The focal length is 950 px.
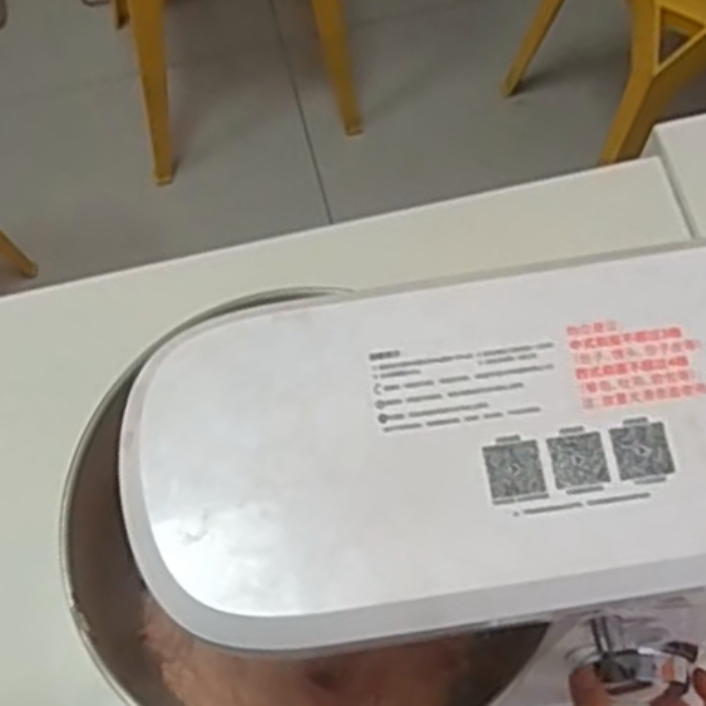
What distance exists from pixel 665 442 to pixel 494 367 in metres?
0.073

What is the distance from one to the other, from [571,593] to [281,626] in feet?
0.370

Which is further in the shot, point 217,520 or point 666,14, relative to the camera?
point 666,14

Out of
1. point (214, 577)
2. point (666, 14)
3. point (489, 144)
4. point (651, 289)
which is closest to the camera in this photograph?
point (214, 577)

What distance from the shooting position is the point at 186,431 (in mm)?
375

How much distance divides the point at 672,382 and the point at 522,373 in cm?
6.0

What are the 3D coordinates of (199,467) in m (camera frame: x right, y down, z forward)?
(-0.060, 0.046, 0.369)

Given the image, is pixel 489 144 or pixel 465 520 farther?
pixel 489 144

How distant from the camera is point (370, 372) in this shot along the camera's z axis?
392mm

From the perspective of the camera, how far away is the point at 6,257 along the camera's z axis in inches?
62.40

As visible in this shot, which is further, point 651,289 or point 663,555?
point 651,289

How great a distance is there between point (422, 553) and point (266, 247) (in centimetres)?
53.4

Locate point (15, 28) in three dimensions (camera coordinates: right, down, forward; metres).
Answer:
(-0.648, -0.604, 1.918)

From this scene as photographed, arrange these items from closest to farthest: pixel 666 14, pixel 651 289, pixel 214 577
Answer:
1. pixel 214 577
2. pixel 651 289
3. pixel 666 14

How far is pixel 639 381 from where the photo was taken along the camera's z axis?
392 mm

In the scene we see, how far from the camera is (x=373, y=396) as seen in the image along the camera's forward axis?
388 mm

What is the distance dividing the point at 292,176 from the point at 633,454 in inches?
57.07

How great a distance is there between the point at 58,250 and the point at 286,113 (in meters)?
0.480

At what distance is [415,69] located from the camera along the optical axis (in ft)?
5.994

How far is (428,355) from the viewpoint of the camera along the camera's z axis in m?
0.396

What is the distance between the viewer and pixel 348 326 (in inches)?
15.82

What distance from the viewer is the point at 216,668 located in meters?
0.582

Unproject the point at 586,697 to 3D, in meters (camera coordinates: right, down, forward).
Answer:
(0.138, 0.204, 0.544)
